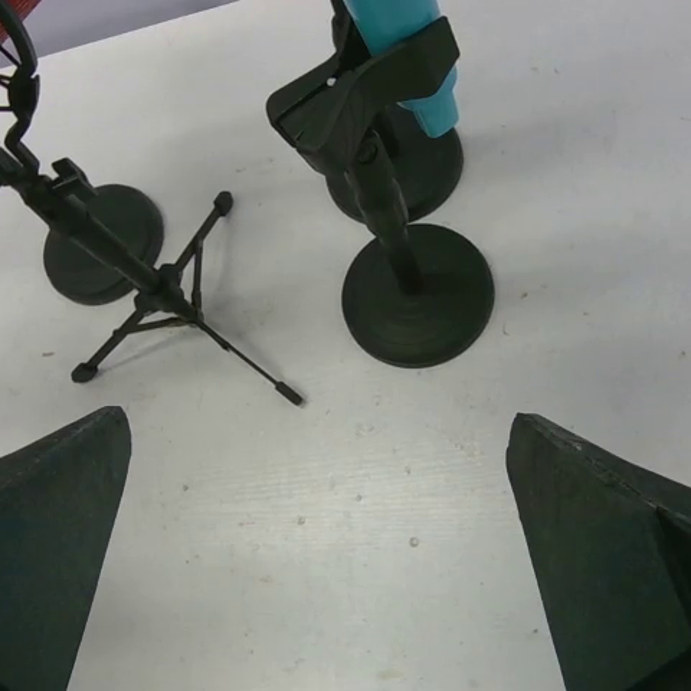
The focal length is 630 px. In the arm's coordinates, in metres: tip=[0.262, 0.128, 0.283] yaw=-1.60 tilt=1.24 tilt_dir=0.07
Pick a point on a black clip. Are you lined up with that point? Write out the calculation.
Black clip: pixel (366, 88)
Spot straight below the gripper: (447, 518)
Error right in the image ~ 0.002 m
Error up in the image ~ 0.154 m
Image right, in the arm's axes = (cos(yaw), sin(yaw)) = (cos(-1.60), sin(-1.60)) = (-0.029, -1.000)
Image up, in the arm's axes = (-sin(yaw), cos(yaw)) = (1.000, -0.029)
Move = error right * image right + error up * image up = 0.002 * (-0.029, -1.000) + 0.154 * (1.000, -0.029) = (0.154, -0.006) m
Goal = tip + move = (0.262, 0.128) + (0.154, -0.006) = (0.416, 0.122) m
Length of the move = sqrt(0.154**2 + (-0.006)**2) = 0.154 m
Lined up (within 0.02 m)? 0.154 >= 0.02, so no
